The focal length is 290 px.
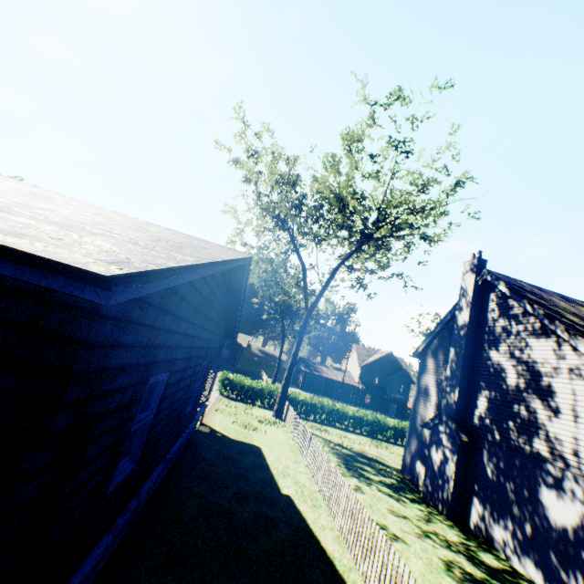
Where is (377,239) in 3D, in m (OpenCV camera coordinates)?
(6.52, -4.01, 22.33)

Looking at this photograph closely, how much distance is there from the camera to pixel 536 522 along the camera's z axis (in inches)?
374

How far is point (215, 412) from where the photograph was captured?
727 inches

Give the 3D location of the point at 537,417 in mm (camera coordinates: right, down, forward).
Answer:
(8797, 4505, 10484)

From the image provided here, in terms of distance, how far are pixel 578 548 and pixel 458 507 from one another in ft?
15.1

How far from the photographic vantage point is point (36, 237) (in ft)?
4.98

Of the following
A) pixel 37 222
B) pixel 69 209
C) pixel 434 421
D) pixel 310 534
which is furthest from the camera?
pixel 434 421

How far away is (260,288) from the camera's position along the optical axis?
24828mm

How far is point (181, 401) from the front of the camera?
24.5 ft

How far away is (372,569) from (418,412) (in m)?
12.0

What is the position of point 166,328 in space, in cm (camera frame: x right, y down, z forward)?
(-187, 54, 434)

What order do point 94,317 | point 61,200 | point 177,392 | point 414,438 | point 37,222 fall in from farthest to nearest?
point 414,438 → point 177,392 → point 61,200 → point 94,317 → point 37,222

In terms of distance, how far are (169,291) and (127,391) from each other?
1.34m

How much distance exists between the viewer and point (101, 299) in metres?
1.41

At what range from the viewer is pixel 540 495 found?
9609mm

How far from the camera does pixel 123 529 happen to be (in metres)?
5.94

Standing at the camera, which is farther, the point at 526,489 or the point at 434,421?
the point at 434,421

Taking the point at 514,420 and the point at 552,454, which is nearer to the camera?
the point at 552,454

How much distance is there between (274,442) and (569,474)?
473 inches

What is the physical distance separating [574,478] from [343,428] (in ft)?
62.1

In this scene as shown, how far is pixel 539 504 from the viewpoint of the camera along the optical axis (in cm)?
956

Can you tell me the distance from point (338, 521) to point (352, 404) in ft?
154

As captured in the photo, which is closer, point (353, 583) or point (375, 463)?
point (353, 583)
